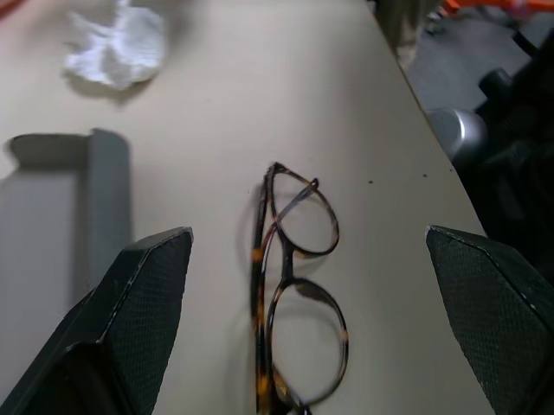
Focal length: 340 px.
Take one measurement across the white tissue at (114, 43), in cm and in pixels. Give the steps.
Real size ≈ 6.7 cm
Opposite edges: (77, 39), (166, 49)
Apparent size = √((166 - 77)² + (49 - 39)²) = 90 px
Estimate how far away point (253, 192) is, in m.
0.201
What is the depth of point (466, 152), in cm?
37.6
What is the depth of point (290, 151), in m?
0.219
